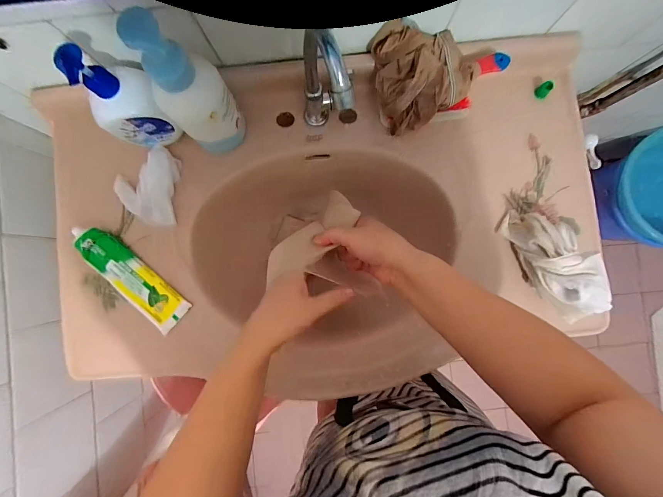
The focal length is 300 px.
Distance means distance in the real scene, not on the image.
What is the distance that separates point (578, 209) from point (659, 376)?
3.897 feet

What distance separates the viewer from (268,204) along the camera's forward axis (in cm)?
54.1

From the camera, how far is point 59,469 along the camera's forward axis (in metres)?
0.517

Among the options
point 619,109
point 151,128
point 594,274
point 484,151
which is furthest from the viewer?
point 619,109

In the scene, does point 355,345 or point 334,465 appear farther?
point 355,345

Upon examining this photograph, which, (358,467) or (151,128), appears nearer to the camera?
(358,467)

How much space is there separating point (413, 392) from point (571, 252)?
328 millimetres

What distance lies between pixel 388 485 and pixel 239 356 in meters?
0.167

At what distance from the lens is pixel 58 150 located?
0.473 meters

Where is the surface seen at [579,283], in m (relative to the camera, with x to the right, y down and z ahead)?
(0.306, 0.043, 0.374)

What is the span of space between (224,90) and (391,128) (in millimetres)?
232

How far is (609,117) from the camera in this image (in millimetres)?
789

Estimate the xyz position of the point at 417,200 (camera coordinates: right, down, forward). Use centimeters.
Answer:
(13.3, -7.3, 46.7)

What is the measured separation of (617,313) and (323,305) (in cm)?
134.2

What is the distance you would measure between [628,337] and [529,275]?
111.4cm

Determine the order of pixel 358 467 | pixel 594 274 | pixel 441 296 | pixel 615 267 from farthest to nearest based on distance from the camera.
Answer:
pixel 615 267, pixel 594 274, pixel 441 296, pixel 358 467

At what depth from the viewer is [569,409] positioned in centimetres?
24.9

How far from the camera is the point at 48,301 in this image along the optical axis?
20.63 inches

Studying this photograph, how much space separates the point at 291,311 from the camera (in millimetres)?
318

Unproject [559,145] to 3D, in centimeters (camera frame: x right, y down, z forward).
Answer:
(33.2, -15.1, 44.3)

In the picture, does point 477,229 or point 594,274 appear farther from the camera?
point 477,229

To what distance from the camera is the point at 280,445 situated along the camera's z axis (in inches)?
45.92

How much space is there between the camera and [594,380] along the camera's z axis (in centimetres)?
24.8
